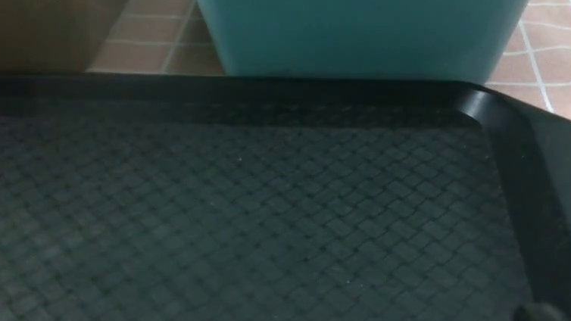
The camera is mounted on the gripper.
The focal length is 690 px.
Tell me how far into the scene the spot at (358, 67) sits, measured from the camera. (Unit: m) About 0.422m.
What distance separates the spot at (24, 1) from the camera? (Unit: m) About 0.400m.
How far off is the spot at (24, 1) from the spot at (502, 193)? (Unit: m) About 0.280m.
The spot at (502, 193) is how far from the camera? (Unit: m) About 0.335m.
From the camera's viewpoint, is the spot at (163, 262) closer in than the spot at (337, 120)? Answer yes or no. Yes.
